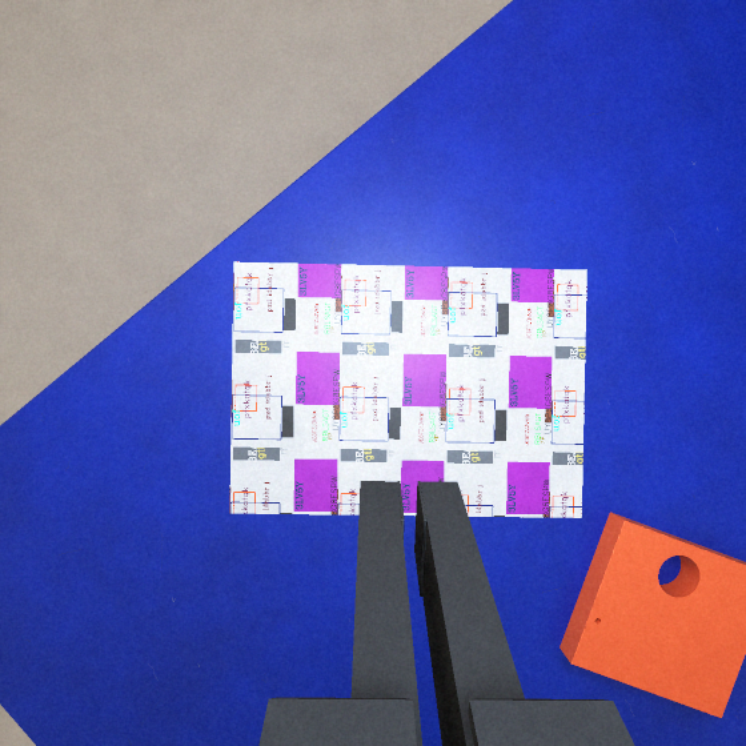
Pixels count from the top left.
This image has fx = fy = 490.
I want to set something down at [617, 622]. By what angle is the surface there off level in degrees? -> 0
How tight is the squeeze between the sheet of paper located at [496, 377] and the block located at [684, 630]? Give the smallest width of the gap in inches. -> 0.8
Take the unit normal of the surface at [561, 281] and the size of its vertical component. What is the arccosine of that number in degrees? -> 0
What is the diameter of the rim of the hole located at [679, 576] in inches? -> 1.3
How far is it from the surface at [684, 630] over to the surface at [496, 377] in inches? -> 9.9
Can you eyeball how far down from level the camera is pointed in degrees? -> 89
